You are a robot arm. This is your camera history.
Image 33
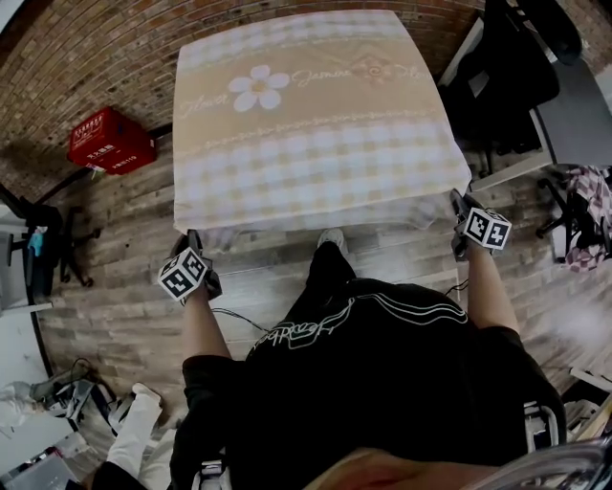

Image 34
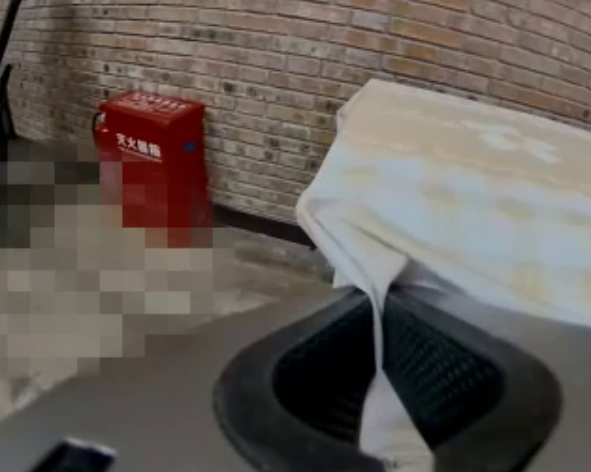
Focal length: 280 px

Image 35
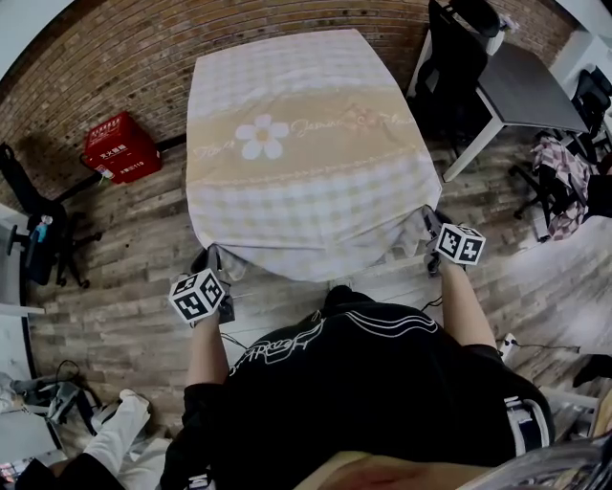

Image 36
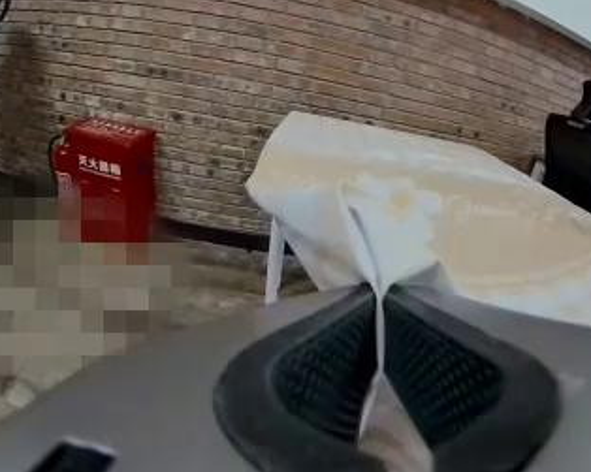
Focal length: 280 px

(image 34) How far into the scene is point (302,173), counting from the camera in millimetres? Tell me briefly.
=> I'd say 1091 millimeters.
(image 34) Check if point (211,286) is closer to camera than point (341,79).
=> nope
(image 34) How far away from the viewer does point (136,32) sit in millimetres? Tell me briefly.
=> It's about 941 millimeters away.
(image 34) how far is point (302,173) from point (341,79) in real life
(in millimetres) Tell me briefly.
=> Straight line: 396 millimeters.
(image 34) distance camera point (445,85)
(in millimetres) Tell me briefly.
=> Estimated at 723 millimeters.
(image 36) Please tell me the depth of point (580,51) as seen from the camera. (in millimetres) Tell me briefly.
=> 812 millimeters or so.
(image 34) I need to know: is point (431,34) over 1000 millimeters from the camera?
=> nope
